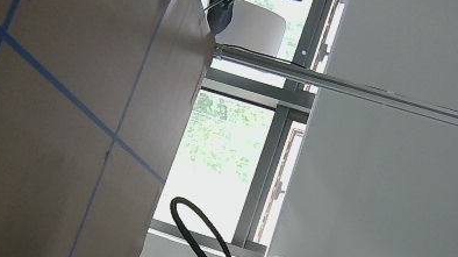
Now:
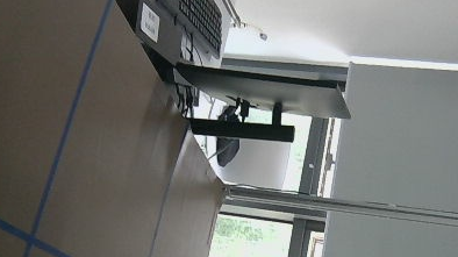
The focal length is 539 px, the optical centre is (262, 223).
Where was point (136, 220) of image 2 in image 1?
[120, 50]
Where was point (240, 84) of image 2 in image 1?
out of view
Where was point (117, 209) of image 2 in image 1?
[101, 31]
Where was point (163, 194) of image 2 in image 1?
[151, 31]
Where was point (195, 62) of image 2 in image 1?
out of view
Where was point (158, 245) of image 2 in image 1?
[140, 88]
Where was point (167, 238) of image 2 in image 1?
[150, 83]
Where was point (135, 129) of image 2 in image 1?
out of view
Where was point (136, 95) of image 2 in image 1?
out of view
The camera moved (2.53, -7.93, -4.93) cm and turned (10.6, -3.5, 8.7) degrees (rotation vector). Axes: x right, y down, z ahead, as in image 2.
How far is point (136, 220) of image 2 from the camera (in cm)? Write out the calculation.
In image 1: (120, 50)
Lens distortion: small
With the camera's turn undone = (120, 50) rotated by (-10.6, 3.5, -8.7) degrees = (143, 176)
Shift in y = 176 - 220 = -44 px
Pixels from centre = 176 - 223 = -47 px
Depth = (focal length * move down - pixels from centre * move ahead) / shift = (539 * (-7.93) - (-47) * (-4.93)) / (-44) = (-4274.27 - 231.71) / (-44) = -4505.98 / (-44) = 102.4 cm
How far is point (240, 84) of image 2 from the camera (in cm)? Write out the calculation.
In image 1: out of view, so can't triangulate
Estimated depth: about 109.1 cm
